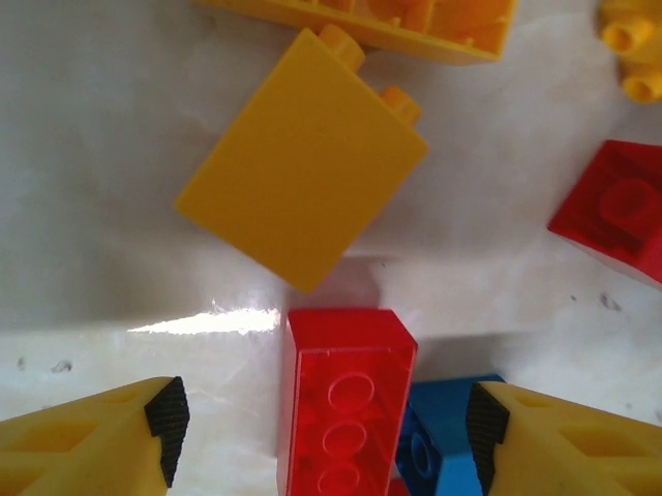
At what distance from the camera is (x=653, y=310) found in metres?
0.153

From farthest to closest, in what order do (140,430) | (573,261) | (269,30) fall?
(573,261), (269,30), (140,430)

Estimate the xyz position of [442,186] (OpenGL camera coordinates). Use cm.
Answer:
(3.4, 1.8, -11.6)

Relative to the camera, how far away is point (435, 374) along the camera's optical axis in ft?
0.461

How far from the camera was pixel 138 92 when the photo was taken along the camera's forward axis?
0.091 meters

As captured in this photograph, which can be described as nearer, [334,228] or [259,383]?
[334,228]

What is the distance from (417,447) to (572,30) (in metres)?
0.131

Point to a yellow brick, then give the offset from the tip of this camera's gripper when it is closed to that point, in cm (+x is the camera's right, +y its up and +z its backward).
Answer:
(301, 155), offset (-0.5, 5.1, 2.1)

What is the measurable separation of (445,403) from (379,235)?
62 mm

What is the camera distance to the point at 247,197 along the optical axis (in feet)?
0.242

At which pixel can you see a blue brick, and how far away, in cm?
(440, 445), 11.8 cm

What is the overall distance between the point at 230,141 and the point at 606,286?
141 millimetres

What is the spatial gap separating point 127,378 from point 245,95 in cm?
8.5

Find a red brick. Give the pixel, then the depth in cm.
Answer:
(347, 408), 10.9 cm

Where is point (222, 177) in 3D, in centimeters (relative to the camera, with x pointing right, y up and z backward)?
(-1.8, 1.3, -7.2)

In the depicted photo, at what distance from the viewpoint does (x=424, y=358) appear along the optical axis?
0.448 ft

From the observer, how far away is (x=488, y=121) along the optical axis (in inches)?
4.39

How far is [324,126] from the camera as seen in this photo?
72 millimetres

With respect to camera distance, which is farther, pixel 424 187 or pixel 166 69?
pixel 424 187

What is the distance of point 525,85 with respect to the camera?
0.362ft
